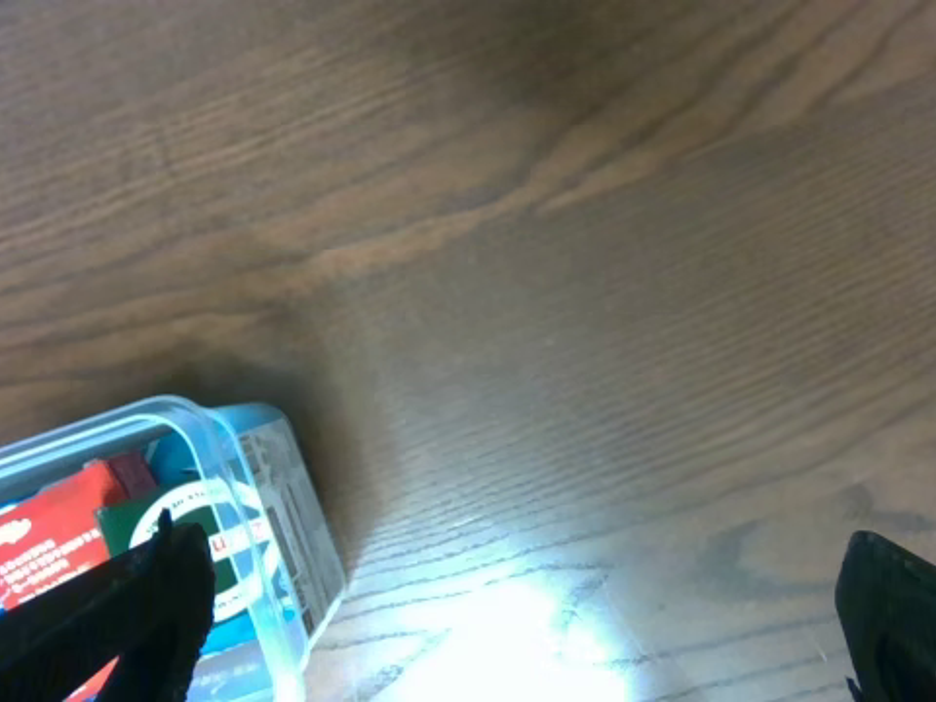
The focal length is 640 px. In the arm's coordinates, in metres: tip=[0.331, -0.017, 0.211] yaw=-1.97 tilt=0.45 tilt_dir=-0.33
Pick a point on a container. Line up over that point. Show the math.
Container: at (229, 441)
Spot straight below the gripper: (541, 425)
Offset right in the picture ≈ -0.122 m
Offset up in the picture ≈ -0.001 m
Picture right, in the arm's axes = (cos(yaw), sin(yaw)) = (cos(-1.97), sin(-1.97)) = (-0.389, -0.921)
Picture up, in the arm's axes = (-sin(yaw), cos(yaw)) = (0.921, -0.389)
Move = offset right · picture right + offset up · picture up = -0.122 · (-0.389, -0.921) + (-0.001) · (0.921, -0.389) = (0.047, 0.113) m
Target = tip + move = (0.331, -0.017) + (0.047, 0.113) = (0.378, 0.096) m
Distance to move = √(0.047² + 0.113²) = 0.122 m
Already lined up (within 0.02 m)? 0.122 ≥ 0.02, so no
